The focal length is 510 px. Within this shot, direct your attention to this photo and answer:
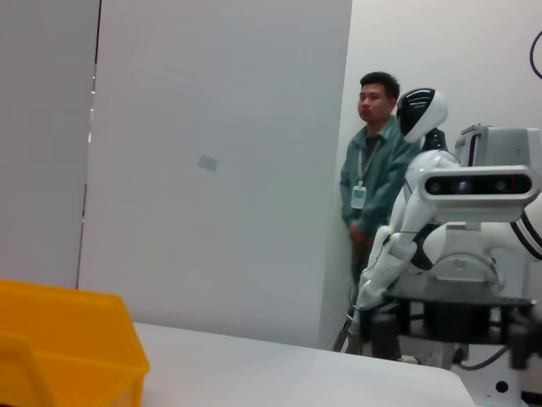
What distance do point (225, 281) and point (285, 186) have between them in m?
0.178

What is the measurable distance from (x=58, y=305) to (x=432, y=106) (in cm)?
181.1

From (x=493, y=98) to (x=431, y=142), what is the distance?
0.557 meters

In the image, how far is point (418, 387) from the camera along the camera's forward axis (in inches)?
25.81

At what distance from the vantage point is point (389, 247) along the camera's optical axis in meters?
1.861

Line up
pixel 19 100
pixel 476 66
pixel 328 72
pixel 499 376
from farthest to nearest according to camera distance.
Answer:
pixel 476 66 > pixel 499 376 > pixel 328 72 > pixel 19 100

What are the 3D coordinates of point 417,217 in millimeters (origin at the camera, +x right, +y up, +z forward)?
(546, -42, 1858)

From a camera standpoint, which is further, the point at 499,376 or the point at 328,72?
the point at 499,376

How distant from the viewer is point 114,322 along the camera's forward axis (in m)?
0.465

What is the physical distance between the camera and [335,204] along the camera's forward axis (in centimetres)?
251.9

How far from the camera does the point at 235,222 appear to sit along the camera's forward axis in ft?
2.678

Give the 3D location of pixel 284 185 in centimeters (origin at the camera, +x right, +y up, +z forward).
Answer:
(2.9, 3.2, 80.6)

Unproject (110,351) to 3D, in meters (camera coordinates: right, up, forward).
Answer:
(-0.139, -0.131, 0.467)

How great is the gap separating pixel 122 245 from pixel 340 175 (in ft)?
5.893

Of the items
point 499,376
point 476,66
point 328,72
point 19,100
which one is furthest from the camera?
point 476,66

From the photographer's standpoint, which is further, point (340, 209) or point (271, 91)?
point (340, 209)

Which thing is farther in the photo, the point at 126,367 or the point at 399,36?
the point at 399,36

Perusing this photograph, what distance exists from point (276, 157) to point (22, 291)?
1.424ft

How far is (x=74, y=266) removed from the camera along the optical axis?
836 mm

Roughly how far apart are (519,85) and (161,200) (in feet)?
6.968

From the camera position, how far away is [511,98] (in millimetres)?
2395

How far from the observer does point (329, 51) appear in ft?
2.592

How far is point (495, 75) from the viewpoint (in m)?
2.395
